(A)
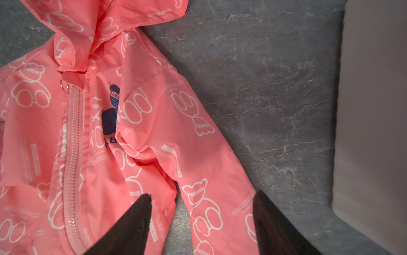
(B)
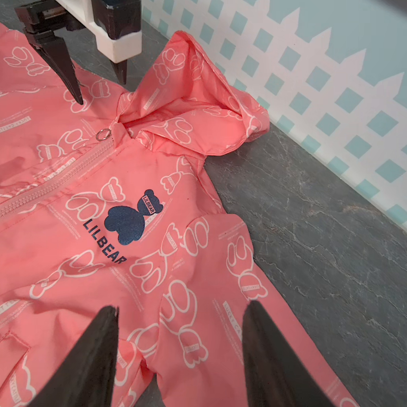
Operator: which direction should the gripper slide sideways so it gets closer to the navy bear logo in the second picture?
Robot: left
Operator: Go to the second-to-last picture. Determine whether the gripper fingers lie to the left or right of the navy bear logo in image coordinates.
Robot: right
